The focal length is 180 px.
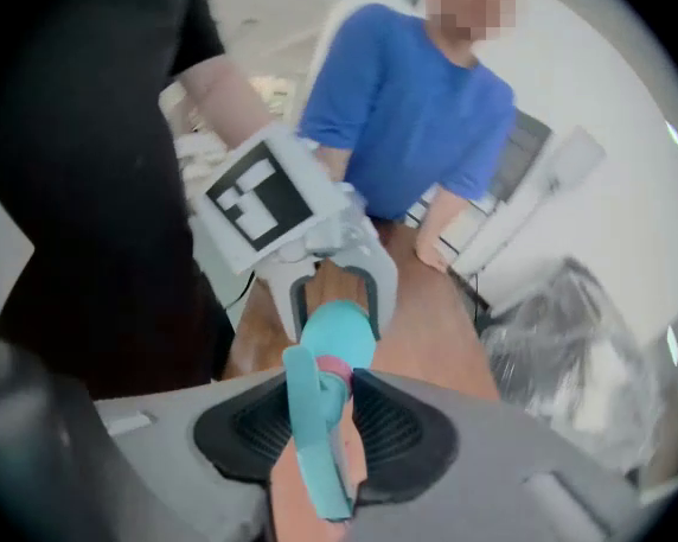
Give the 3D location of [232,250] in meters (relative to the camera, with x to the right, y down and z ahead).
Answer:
(-0.071, -0.014, 0.109)

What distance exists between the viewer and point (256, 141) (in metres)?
0.073

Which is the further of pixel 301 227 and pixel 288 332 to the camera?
pixel 288 332

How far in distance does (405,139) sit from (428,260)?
36.7cm

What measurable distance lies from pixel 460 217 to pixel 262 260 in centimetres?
168.9

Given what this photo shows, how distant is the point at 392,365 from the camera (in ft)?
1.018

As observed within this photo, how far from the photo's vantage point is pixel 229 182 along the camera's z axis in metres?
0.083

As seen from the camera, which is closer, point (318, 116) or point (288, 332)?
point (288, 332)

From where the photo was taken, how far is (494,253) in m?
1.215

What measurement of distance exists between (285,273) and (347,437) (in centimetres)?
26.3

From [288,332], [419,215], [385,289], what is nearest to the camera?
[385,289]

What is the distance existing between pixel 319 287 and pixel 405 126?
408mm

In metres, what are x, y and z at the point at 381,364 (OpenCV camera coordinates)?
(0.080, 0.173, 0.307)

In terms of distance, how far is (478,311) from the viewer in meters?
1.399

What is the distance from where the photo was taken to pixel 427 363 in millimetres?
326

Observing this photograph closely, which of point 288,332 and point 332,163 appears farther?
point 332,163

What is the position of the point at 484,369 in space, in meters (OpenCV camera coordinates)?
(0.358, 0.236, 0.339)

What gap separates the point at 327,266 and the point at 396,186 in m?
0.314

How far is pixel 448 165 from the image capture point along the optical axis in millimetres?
388

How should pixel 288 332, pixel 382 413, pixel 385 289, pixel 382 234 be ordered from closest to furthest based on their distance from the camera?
pixel 382 413
pixel 385 289
pixel 288 332
pixel 382 234

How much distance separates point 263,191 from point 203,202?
4.0 centimetres

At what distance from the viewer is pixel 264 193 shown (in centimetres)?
9.0

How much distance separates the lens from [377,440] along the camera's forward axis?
0.244ft
